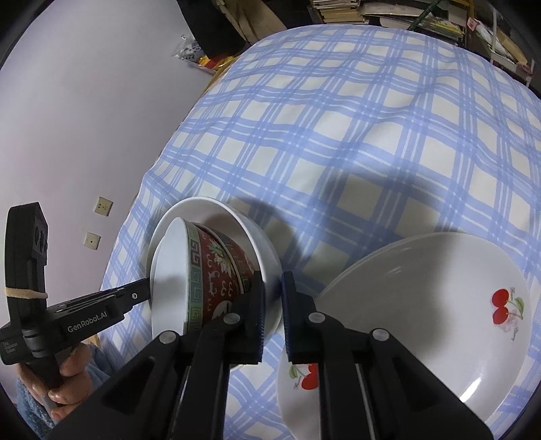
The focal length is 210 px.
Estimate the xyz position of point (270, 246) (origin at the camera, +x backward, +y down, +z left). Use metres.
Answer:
(-0.135, 0.014, -0.001)

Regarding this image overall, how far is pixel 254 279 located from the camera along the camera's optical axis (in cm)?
11.3

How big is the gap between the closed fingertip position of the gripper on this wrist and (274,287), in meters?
0.01

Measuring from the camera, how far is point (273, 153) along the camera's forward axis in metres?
0.19

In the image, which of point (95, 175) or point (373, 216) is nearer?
point (373, 216)

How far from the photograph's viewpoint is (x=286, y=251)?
16.2 cm

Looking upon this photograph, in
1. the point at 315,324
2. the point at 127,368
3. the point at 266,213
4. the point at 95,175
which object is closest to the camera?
the point at 127,368

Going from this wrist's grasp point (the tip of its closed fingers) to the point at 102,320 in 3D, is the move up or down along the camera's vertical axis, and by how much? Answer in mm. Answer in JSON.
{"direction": "down", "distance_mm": 25}

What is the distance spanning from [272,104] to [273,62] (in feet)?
0.38

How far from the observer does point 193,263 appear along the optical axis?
98mm

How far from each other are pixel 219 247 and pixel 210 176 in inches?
5.06

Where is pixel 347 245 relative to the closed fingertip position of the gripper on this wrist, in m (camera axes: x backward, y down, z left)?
(-0.013, -0.021, -0.055)

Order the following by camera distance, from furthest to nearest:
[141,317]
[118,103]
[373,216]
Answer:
[118,103] > [141,317] > [373,216]

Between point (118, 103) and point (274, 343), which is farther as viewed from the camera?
point (118, 103)

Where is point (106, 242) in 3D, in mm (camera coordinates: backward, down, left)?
(-884, 98, 895)

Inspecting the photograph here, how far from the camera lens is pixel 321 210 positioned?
157 mm

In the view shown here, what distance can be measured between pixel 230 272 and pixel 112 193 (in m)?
1.08

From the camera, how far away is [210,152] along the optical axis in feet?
0.78

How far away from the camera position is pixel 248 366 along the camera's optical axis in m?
0.15

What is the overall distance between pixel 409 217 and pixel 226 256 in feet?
0.41

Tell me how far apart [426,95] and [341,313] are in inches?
8.27

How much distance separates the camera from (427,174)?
0.12 meters

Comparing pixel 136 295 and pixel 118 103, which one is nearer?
pixel 136 295

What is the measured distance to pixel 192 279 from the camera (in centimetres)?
9.4

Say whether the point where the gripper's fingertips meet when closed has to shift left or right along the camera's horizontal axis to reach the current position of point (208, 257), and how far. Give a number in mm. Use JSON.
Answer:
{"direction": "left", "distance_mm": 34}

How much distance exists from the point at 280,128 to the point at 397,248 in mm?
157

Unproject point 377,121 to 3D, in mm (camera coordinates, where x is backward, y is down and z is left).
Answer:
(-149, -91, -95)
